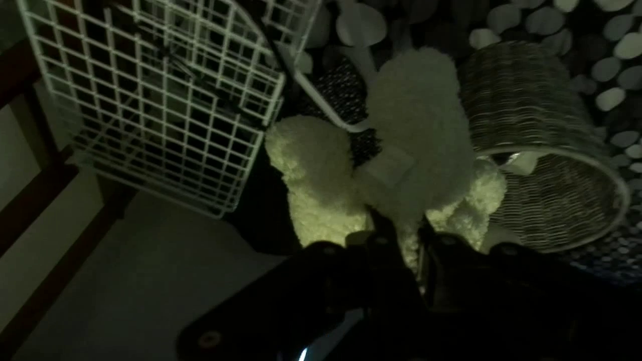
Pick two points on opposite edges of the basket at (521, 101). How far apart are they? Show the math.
Real span ≈ 36.0 cm
Opposite edges: (480, 49), (581, 245)
Span in the image = √((581 - 480)² + (245 - 49)²) = 220 px
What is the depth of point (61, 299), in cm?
112.4
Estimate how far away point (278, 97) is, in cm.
36.5
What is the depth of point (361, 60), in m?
0.683
